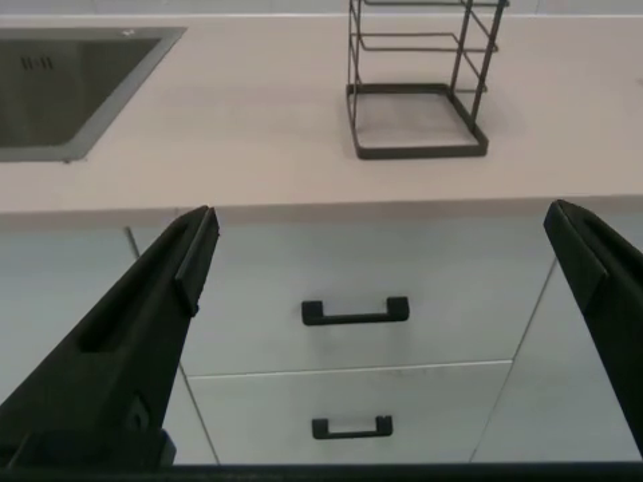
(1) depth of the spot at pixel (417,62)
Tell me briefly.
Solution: Somewhere near 23.7 inches.
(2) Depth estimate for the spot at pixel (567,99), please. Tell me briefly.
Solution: Depth: 19.3 inches.
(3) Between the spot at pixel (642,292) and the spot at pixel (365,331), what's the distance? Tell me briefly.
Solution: Somewhere around 14.6 inches.
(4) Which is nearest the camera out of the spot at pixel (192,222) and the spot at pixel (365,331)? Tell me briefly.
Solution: Closer: the spot at pixel (192,222)
